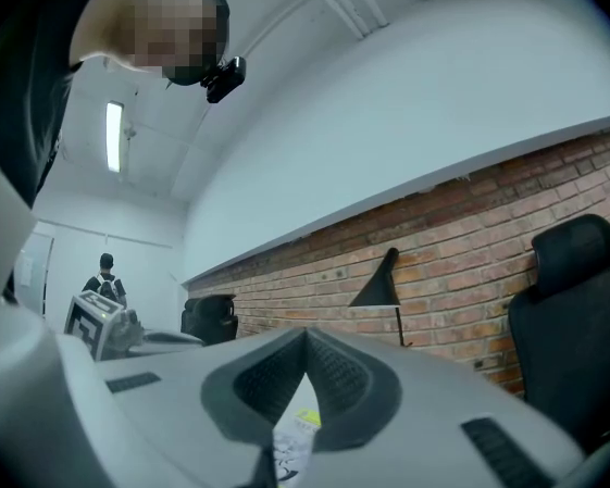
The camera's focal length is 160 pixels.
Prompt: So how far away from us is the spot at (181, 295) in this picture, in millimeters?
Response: Approx. 2606 mm

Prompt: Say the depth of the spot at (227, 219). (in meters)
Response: Approx. 1.363 m

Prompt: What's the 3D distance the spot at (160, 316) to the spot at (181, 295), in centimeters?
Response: Approx. 56.0 cm

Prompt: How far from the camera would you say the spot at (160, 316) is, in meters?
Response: Approx. 2.222 m

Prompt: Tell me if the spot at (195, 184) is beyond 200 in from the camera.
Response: No

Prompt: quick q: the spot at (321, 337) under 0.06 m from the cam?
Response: No

